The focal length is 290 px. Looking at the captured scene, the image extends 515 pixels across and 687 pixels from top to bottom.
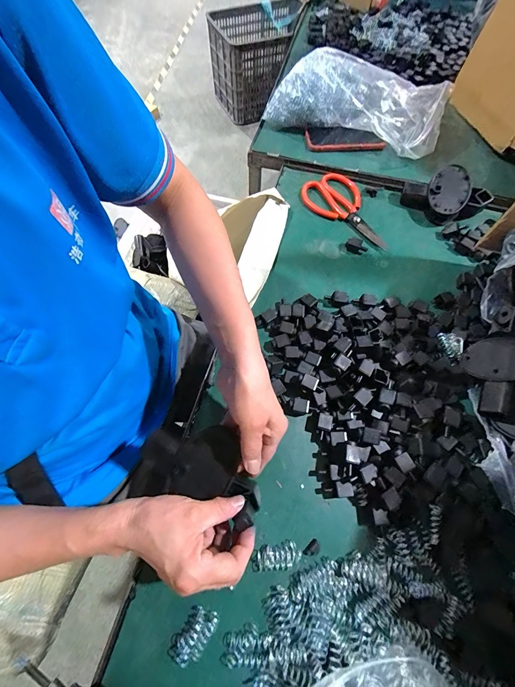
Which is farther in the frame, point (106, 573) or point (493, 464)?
point (106, 573)

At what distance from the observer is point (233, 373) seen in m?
0.278

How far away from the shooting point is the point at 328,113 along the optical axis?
567 millimetres

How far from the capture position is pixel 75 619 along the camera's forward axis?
2.730 feet

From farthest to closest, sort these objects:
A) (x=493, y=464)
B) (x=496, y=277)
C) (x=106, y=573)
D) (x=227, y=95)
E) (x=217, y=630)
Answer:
1. (x=227, y=95)
2. (x=106, y=573)
3. (x=496, y=277)
4. (x=493, y=464)
5. (x=217, y=630)

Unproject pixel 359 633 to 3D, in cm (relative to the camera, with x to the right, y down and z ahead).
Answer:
(10.1, 28.9, 28.5)

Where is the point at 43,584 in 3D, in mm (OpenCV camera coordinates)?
(-318, 358, 425)

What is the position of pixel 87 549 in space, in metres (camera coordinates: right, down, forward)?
(-0.148, 0.178, 0.248)

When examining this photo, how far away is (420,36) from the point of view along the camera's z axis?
0.722m

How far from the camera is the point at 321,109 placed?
0.565 metres

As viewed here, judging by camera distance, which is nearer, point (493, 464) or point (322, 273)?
point (493, 464)

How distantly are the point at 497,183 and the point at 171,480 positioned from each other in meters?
0.766

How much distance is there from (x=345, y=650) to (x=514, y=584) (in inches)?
7.18

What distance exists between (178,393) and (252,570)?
249 mm

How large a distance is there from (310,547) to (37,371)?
0.328 meters

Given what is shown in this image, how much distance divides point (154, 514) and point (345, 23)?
1178mm

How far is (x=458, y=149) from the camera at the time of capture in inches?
24.20

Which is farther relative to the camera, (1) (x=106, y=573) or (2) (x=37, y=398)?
(1) (x=106, y=573)

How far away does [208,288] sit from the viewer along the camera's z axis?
0.296 metres

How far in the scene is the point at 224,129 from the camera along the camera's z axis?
1.698 metres

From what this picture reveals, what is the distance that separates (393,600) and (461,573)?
8.0cm

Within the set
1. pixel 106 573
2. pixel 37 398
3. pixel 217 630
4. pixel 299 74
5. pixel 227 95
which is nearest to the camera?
pixel 37 398

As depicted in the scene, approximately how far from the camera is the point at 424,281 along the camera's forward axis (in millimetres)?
456
